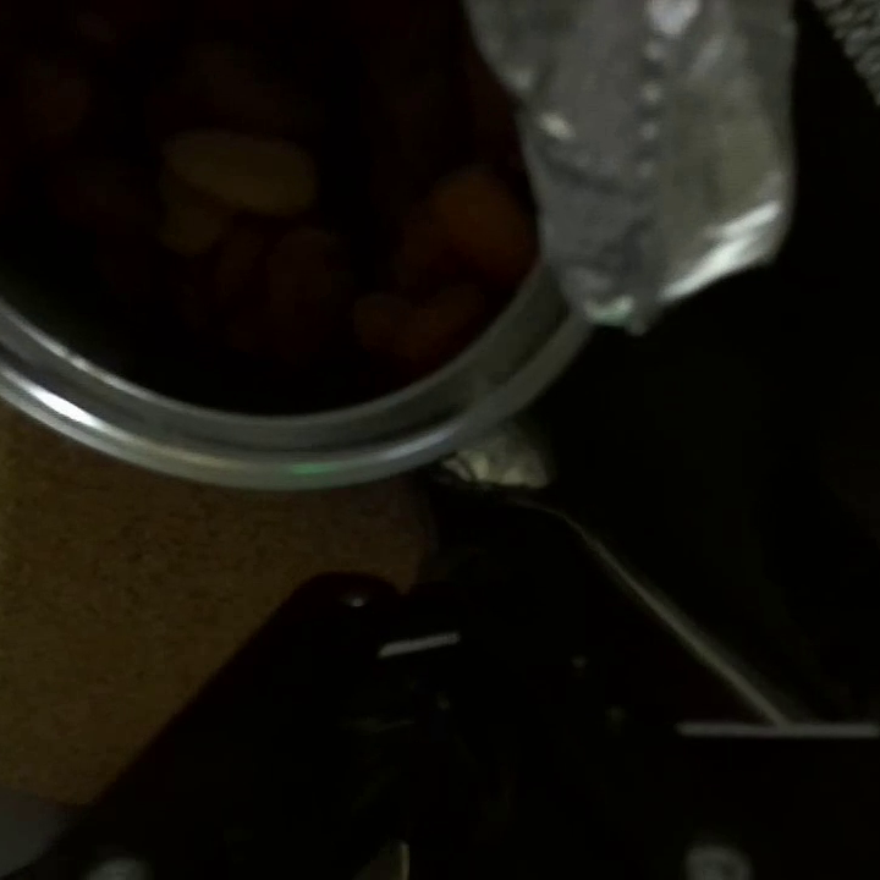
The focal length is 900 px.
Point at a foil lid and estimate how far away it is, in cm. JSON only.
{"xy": [648, 81], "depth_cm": 7.4}
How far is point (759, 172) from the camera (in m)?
0.081
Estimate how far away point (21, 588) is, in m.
0.202
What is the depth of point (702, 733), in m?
0.098
